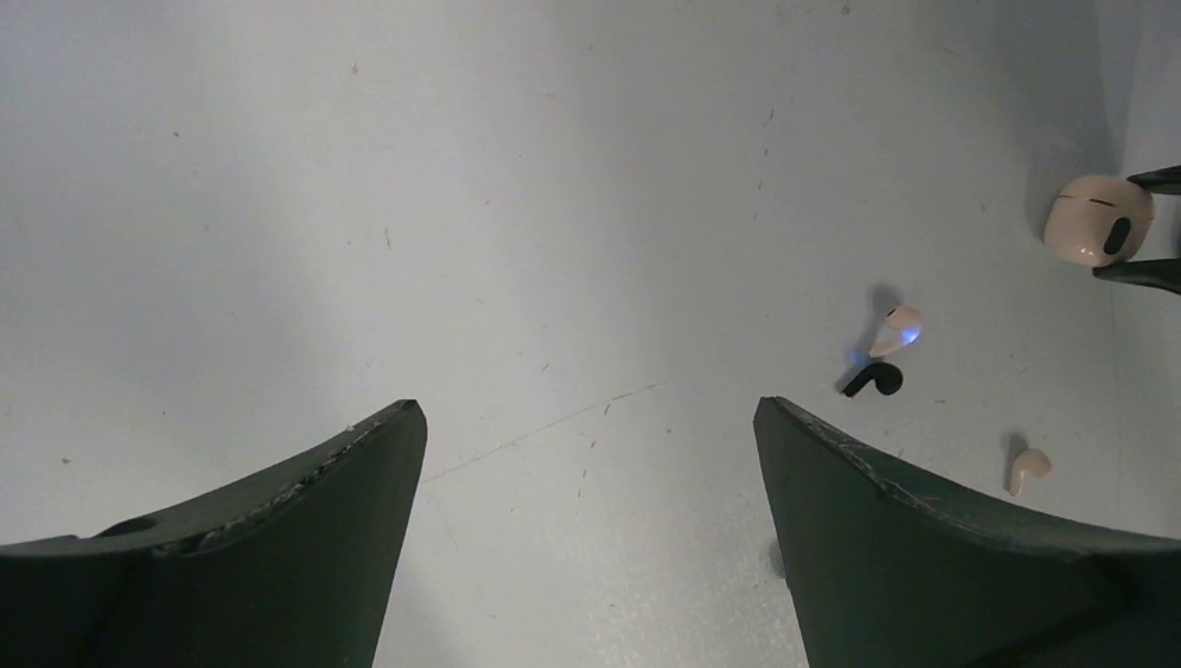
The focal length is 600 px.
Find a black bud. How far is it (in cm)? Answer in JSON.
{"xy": [889, 377], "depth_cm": 31.4}
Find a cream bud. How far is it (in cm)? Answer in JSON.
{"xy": [1029, 469], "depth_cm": 35.9}
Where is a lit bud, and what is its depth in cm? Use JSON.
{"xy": [894, 330], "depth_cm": 31.1}
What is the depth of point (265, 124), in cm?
23.2
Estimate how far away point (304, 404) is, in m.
0.261
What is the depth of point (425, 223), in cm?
25.4
